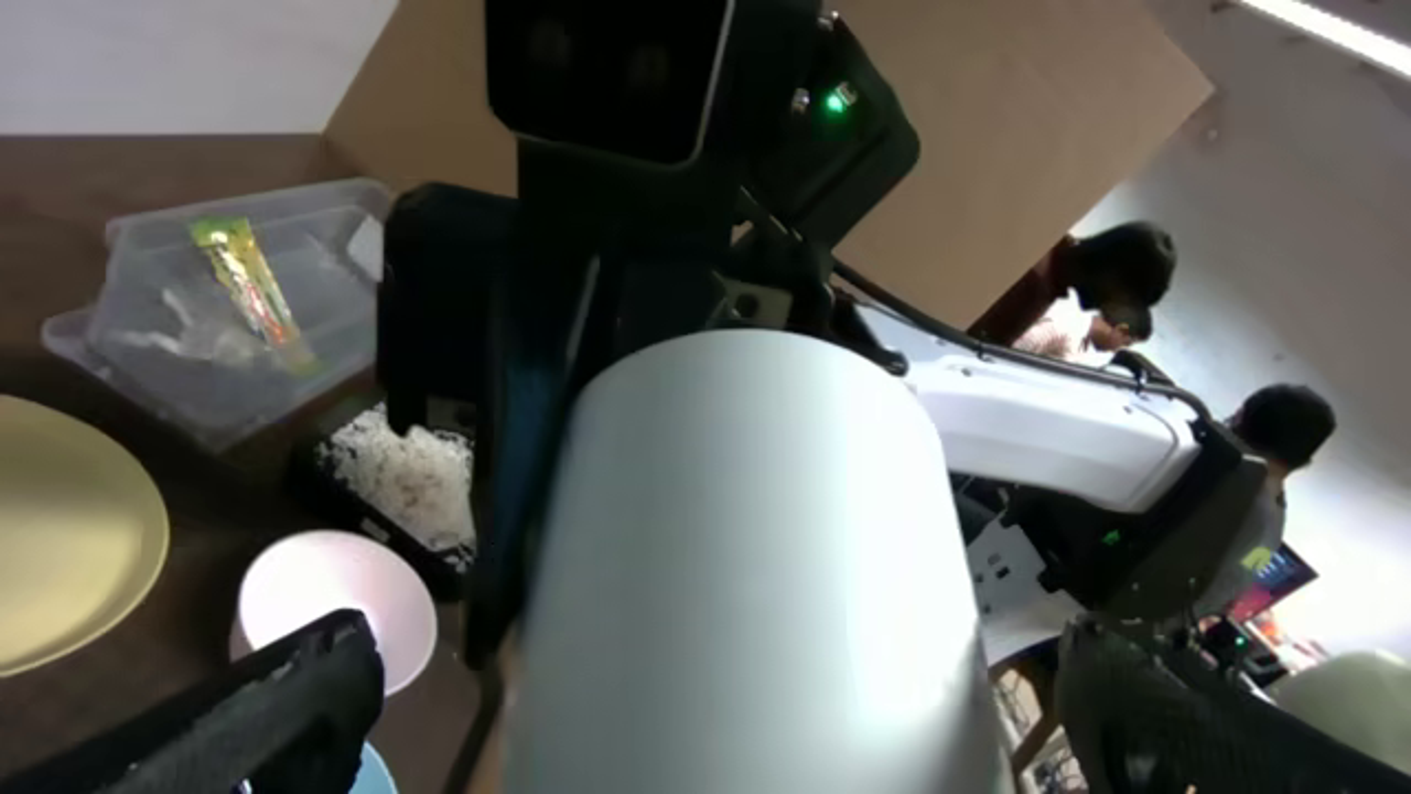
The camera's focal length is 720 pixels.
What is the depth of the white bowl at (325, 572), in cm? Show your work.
Real size ≈ 11.9 cm
Edges: (244, 583), (434, 630)
Apparent size = √((434 - 244)² + (630 - 583)²) = 196 px
Distance from the camera = focal length × real size / apparent size = 720 × 11.9 / 196 = 43.7 cm
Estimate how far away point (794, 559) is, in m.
0.085
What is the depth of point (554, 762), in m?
0.078
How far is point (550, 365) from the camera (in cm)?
12.5
